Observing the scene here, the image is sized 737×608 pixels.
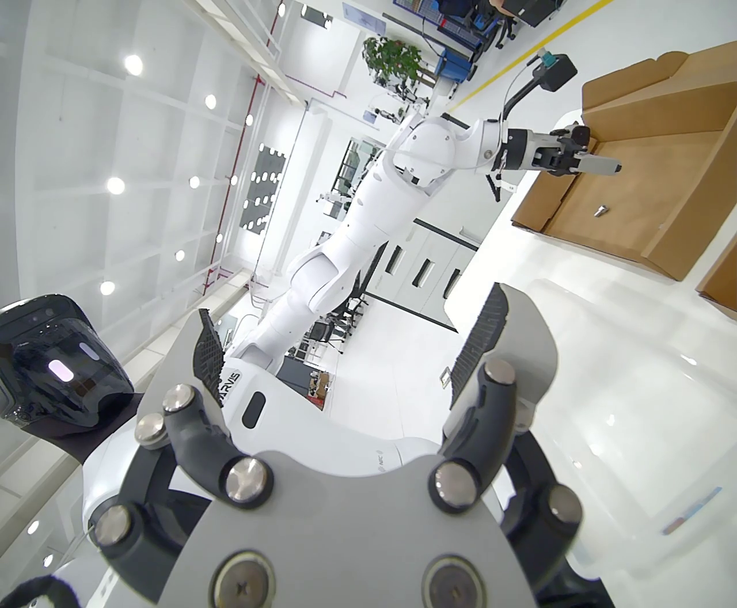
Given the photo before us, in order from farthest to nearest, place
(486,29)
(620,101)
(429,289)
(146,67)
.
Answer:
(486,29), (146,67), (429,289), (620,101)

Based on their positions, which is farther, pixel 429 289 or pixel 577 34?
pixel 577 34

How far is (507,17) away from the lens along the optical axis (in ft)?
10.672

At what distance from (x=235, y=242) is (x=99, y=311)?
2.900 metres

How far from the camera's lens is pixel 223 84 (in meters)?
4.160

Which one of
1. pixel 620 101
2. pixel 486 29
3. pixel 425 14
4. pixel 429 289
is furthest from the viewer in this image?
pixel 425 14

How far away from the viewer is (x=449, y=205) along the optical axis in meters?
1.090

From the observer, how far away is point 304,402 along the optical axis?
0.494 meters

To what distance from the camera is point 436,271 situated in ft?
4.022

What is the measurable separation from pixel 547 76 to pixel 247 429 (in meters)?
0.612

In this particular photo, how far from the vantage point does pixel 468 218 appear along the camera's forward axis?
3.640ft

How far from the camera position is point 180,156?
13.025 ft

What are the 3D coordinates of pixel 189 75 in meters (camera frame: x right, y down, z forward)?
(-2.219, -2.994, 3.496)

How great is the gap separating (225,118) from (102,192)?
2.426m

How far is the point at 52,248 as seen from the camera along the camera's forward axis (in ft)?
9.097

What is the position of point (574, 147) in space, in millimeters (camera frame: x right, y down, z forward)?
(290, -201, 343)

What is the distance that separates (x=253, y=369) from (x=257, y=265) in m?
6.154

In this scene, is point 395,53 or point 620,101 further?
point 395,53

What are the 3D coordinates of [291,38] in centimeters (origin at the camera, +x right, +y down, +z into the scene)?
(-118.8, -481.7, 482.5)

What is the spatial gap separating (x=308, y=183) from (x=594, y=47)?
4.848 meters

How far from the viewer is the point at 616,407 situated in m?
0.318

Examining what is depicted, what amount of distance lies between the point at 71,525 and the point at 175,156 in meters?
5.092

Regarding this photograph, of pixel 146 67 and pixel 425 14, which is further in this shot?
pixel 425 14
